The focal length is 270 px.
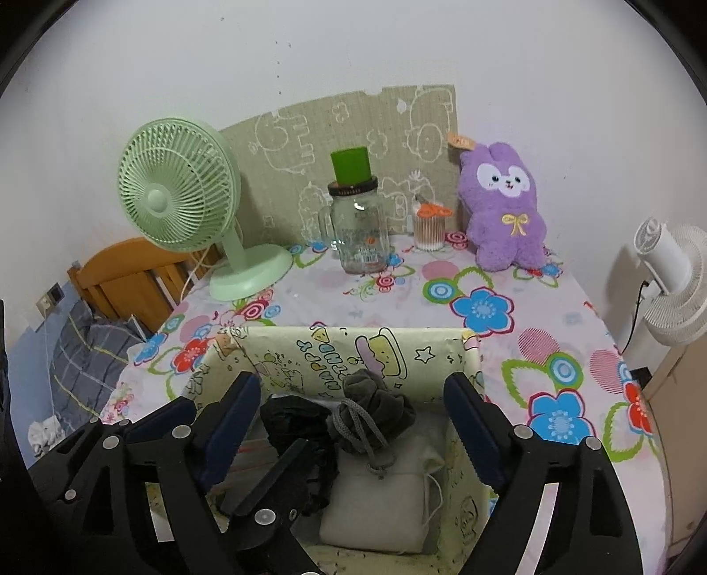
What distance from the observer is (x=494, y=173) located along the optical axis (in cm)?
34.4

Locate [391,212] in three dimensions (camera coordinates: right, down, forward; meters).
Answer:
(0.077, -0.174, 0.502)

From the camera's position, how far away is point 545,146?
0.350 metres

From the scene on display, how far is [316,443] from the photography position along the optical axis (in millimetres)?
182

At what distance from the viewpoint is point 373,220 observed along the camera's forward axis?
374 millimetres

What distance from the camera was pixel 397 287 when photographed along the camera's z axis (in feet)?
1.259

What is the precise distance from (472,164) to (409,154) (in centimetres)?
11.8

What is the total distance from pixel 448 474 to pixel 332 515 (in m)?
0.082

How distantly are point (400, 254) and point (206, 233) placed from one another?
315 millimetres

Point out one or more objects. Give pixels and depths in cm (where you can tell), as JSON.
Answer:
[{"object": "white fan", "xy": [672, 283]}, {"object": "cotton-swab holder", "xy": [428, 231], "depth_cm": 42.8}, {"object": "white cloth bag", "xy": [380, 500], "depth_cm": 14.0}, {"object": "purple plush rabbit", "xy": [503, 208], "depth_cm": 33.7}, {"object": "yellow cartoon-print box", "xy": [354, 348], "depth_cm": 18.9}, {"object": "green desk fan", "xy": [185, 208], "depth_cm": 29.7}]

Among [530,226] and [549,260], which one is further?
[549,260]

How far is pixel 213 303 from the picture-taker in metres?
0.444

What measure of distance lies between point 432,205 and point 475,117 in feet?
0.639

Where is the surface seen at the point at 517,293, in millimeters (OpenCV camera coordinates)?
(228, -14, 324)

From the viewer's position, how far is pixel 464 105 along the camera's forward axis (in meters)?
0.347

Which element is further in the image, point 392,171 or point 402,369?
point 392,171

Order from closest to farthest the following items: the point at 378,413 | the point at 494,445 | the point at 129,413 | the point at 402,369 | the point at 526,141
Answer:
1. the point at 494,445
2. the point at 378,413
3. the point at 402,369
4. the point at 129,413
5. the point at 526,141

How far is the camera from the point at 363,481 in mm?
155
